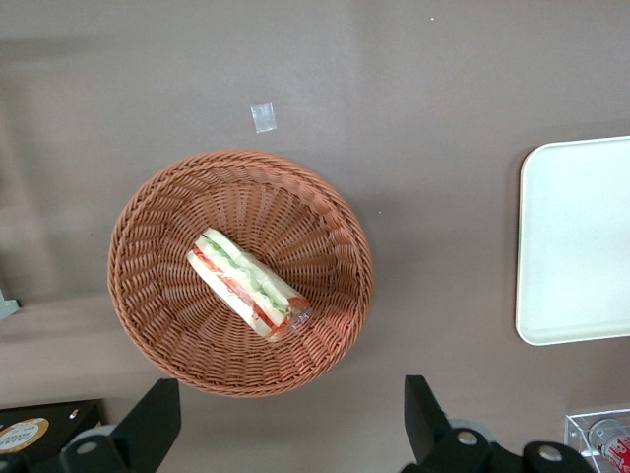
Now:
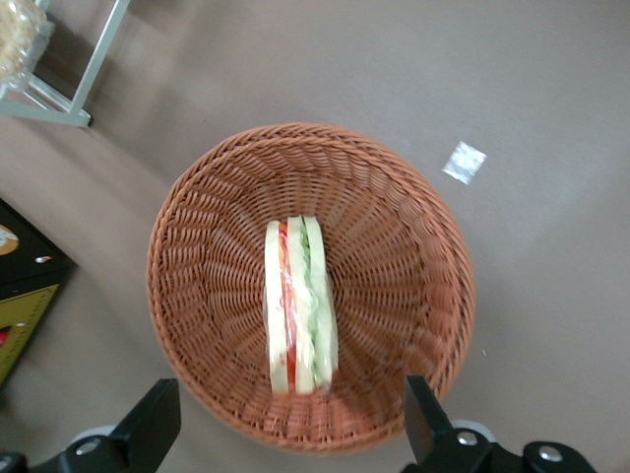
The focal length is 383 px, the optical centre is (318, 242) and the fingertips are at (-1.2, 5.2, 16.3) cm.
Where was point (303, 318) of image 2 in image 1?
[248, 286]
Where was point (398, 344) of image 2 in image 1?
[328, 254]
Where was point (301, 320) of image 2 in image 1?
[248, 288]
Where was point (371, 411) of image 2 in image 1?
[347, 304]
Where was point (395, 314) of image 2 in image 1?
[309, 238]
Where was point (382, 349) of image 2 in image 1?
[322, 265]
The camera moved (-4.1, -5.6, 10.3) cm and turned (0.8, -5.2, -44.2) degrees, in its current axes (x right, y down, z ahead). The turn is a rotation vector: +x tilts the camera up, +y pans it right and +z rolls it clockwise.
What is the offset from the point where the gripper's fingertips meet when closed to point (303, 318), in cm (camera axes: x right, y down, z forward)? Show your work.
In image 1: (248, 286)
Lens distortion: small
Without the rotation = (248, 286) rotated by (-0.8, 5.2, 44.2) degrees = (268, 242)
Shift in y = 242 - 318 = -76 px
Pixels from centre = 242 - 242 = 0 px
Depth = (focal length * move down - pixels from centre * move ahead) / shift = (383 * (-5.6) - 0 * 10.3) / (-76) = (-2144.8 - 0) / (-76) = -2144.8 / (-76) = 28.2 cm
Right of the camera = (x - centre x) * depth / focal length = (303 - 318) * 28.2 / 383 = -1.1 cm
Down from the camera = (y - centre y) * depth / focal length = (318 - 242) * 28.2 / 383 = 5.6 cm
Offset = (right, down, depth) - fingertips = (-1.1, 5.6, 28.2) - (-1.2, 5.2, 16.3) = (0.1, 0.4, 11.9) cm
Between the fingers? no
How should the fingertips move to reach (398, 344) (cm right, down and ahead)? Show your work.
In image 1: (328, 254)
Lens distortion: small
Without the rotation = (328, 254) rotated by (-0.8, 5.2, 44.2) degrees = (346, 275)
Shift in y = 275 - 344 = -69 px
Pixels from centre = 275 - 242 = 33 px
Depth = (focal length * move down - pixels from centre * move ahead) / shift = (383 * (-5.6) - 33 * 10.3) / (-69) = (-2144.8 - 339.9) / (-69) = -2484.7 / (-69) = 36.0 cm
Right of the camera = (x - centre x) * depth / focal length = (398 - 318) * 36.0 / 383 = 7.5 cm
Down from the camera = (y - centre y) * depth / focal length = (344 - 242) * 36.0 / 383 = 9.6 cm
Offset = (right, down, depth) - fingertips = (7.5, 9.6, 36.0) - (-1.2, 5.2, 16.3) = (8.7, 4.4, 19.7) cm
Between the fingers? no
